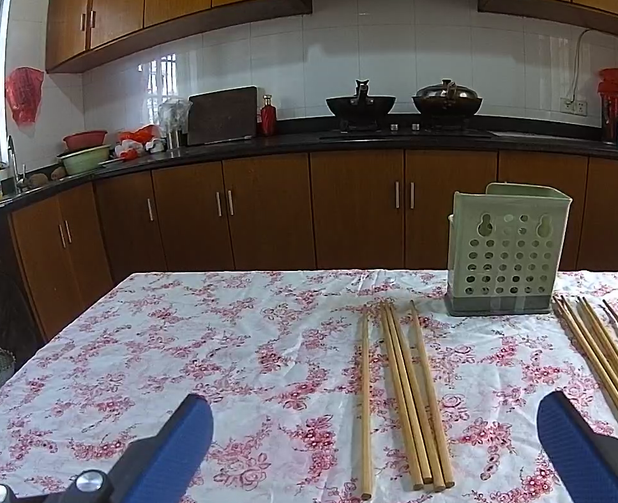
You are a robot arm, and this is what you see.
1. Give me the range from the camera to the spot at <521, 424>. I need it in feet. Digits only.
0.8
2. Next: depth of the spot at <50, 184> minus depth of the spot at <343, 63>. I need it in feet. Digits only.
-1.0
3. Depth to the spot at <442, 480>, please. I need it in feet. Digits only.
0.7
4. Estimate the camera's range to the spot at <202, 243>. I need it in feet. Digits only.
5.8
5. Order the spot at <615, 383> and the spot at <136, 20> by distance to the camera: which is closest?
spot at <615, 383>
